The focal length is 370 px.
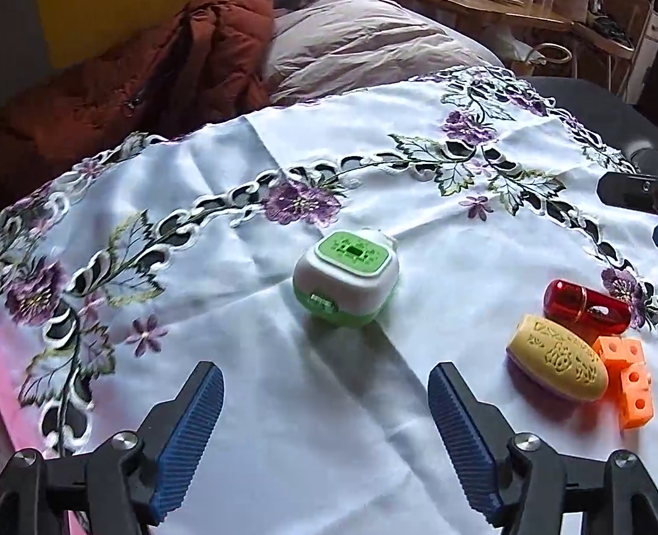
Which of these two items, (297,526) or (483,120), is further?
(483,120)

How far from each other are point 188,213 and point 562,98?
0.553 metres

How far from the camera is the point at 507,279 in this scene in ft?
0.816

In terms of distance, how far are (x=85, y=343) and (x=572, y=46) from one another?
195.7 centimetres

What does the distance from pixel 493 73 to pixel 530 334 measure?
1.503 ft

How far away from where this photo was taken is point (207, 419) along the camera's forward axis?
10.1cm

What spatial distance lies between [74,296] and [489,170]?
379 millimetres

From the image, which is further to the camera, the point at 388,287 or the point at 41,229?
the point at 41,229

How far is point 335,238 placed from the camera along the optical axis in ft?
0.705

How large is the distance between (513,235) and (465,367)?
5.12 inches

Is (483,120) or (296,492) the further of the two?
(483,120)

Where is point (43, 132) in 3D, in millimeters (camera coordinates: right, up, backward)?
(-461, 219, -437)

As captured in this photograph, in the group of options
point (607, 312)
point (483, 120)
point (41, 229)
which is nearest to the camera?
point (607, 312)

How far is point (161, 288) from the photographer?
0.234 m

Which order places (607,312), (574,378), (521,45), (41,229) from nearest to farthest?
1. (574,378)
2. (607,312)
3. (41,229)
4. (521,45)

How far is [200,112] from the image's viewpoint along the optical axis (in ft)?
1.666

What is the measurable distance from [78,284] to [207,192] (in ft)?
0.432

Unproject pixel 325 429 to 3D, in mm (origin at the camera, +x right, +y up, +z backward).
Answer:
(-2, -86, -184)

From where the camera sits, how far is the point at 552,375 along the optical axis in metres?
0.180

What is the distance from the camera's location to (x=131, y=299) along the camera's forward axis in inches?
8.96

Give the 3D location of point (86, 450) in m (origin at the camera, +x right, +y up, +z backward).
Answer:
(-0.147, -0.111, -0.169)

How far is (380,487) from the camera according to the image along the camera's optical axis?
0.164 m

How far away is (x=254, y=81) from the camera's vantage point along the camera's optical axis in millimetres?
528
